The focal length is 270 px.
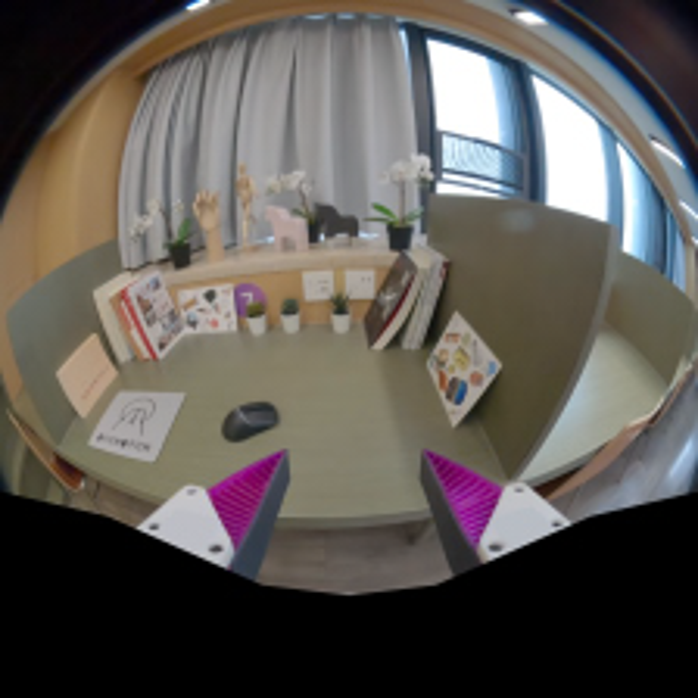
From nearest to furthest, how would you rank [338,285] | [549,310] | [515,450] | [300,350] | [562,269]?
[562,269], [549,310], [515,450], [300,350], [338,285]

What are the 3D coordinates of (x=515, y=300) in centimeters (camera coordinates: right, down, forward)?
(24.8, -7.1, 34.8)

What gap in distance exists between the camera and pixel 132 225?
23.55 inches

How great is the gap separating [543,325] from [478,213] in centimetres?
25.3

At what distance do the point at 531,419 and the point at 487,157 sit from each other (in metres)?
1.339

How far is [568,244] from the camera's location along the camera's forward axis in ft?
0.714

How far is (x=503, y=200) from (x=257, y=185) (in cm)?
94.0

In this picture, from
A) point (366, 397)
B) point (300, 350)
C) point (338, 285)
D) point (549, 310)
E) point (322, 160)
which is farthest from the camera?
point (322, 160)

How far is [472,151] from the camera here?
0.969 m

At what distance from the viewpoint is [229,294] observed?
75.6 cm

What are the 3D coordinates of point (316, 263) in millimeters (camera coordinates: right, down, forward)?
(-92, -236, 731)

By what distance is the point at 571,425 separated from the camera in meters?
0.420

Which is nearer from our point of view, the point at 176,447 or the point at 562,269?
the point at 562,269

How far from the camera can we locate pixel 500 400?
399 millimetres

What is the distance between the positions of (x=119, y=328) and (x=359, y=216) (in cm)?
97.3

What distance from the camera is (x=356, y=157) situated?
0.882 meters

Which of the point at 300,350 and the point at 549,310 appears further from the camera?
the point at 300,350

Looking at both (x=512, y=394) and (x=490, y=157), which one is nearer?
(x=512, y=394)

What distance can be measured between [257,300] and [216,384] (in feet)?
1.005

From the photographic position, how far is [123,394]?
20.56 inches

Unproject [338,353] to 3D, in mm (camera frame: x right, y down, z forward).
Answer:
(-29, 14, 681)

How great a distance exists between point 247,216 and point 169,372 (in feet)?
1.790

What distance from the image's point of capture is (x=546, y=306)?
280 mm
